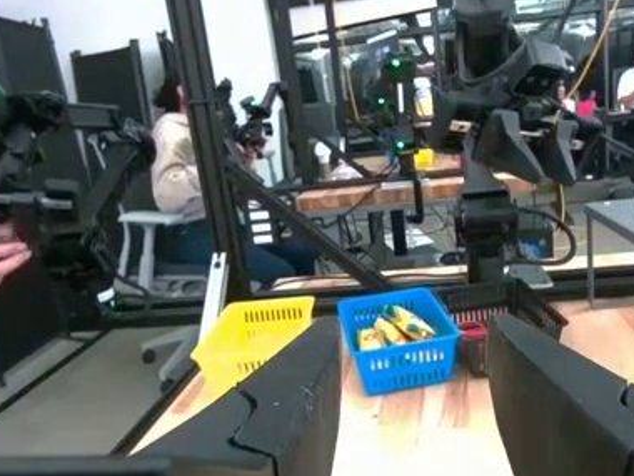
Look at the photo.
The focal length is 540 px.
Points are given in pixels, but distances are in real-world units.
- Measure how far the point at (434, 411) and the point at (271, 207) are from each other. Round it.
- ~37 cm
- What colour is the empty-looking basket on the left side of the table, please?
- The basket is yellow.
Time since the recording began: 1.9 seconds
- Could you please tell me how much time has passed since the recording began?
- 1.9 seconds have passed since the recording began.
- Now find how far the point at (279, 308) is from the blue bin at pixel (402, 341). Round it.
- ~19 cm
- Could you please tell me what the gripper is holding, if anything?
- Nothing
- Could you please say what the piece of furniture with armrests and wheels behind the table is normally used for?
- Sitting on
